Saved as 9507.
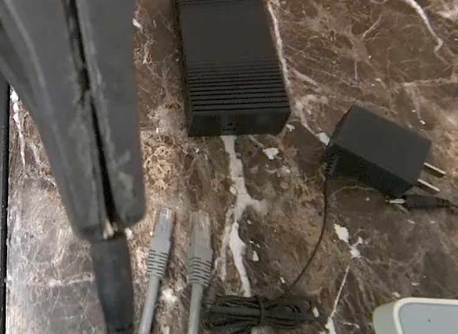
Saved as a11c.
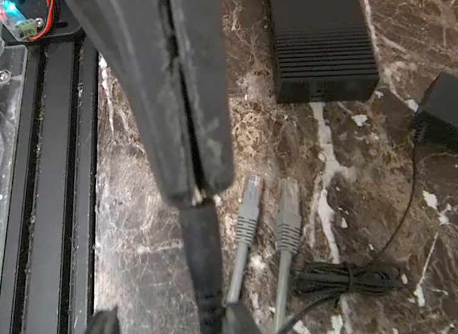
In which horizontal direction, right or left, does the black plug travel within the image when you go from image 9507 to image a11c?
Right.

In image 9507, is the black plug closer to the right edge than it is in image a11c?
No.

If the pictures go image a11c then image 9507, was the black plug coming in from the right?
Yes.

